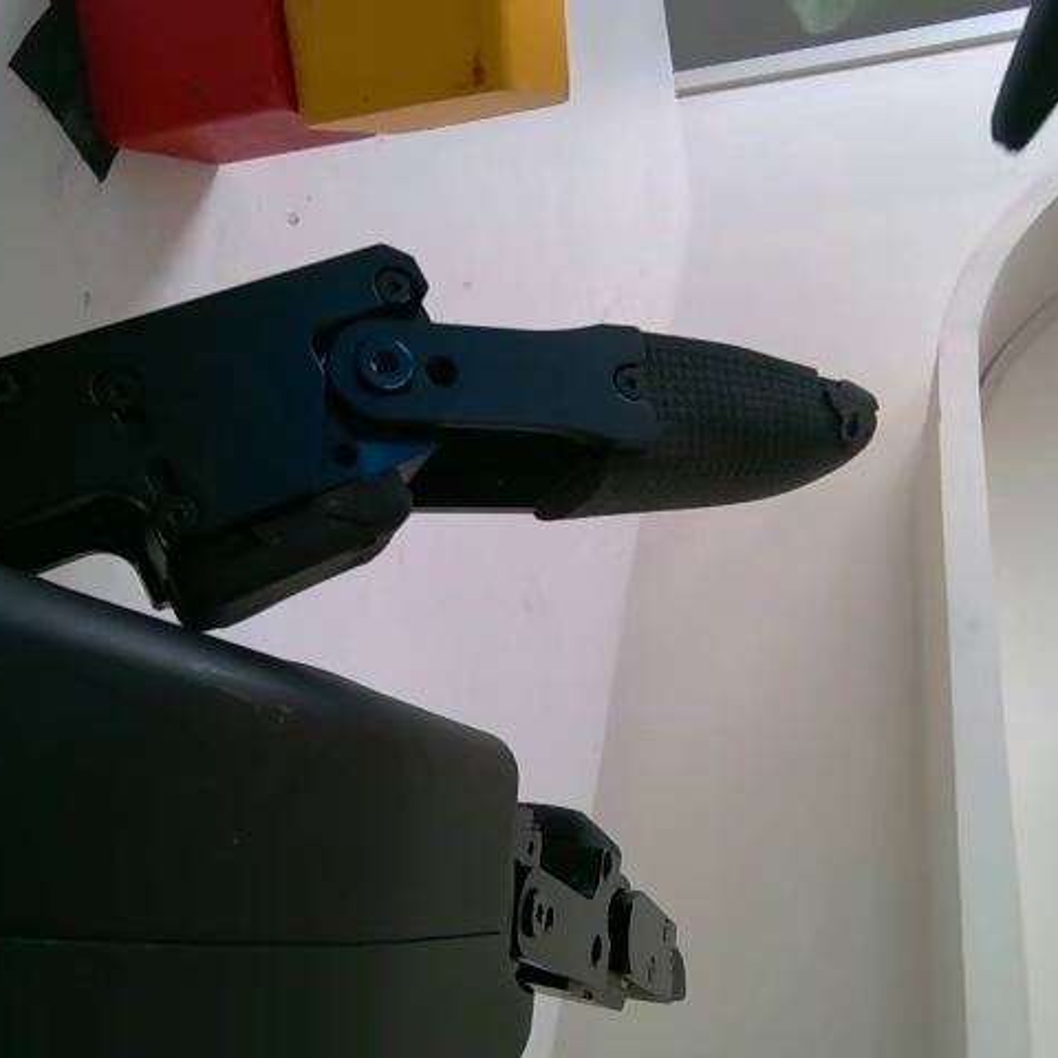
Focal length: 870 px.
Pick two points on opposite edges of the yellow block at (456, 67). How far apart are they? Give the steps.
Actual size ≈ 5.8 cm
Endpoints: (294, 67), (567, 67)
Size in the image = 567 − 294 = 273 px
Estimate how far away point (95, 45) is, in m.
0.182
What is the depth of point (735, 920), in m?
0.742
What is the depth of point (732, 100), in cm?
139.4
